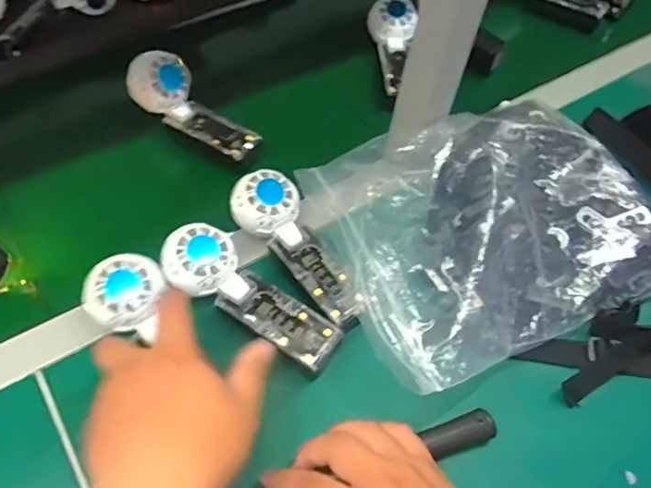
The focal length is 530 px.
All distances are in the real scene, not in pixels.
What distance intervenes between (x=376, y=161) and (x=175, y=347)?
0.276m

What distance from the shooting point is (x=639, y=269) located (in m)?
0.527

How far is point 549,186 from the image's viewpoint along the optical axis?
0.532 meters

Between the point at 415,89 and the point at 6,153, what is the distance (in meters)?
0.431

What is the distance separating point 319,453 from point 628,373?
28.8 cm

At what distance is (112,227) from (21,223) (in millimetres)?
92

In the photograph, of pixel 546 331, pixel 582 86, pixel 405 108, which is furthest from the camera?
pixel 582 86

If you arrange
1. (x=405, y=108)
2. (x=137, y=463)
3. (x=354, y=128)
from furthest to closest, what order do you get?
(x=354, y=128)
(x=405, y=108)
(x=137, y=463)

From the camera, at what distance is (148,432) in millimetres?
310

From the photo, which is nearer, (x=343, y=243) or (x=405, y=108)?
(x=343, y=243)

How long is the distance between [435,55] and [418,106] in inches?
2.38

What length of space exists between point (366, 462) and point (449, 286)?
0.204 meters

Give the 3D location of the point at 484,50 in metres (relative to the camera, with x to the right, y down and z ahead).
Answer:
(0.213, -0.262, 0.734)

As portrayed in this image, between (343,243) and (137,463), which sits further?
(343,243)

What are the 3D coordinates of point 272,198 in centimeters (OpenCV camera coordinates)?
(-5.0, -4.2, 49.3)

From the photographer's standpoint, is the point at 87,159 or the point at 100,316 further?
the point at 87,159

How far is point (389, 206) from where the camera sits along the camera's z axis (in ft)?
1.674

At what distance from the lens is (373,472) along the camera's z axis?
359 millimetres

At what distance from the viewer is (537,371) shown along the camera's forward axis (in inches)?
19.15

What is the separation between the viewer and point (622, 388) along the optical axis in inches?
18.92

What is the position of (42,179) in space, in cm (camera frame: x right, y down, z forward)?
(-30.6, -6.9, 56.2)

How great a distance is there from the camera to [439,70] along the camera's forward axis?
49.5 centimetres

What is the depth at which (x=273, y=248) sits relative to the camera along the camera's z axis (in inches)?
19.31
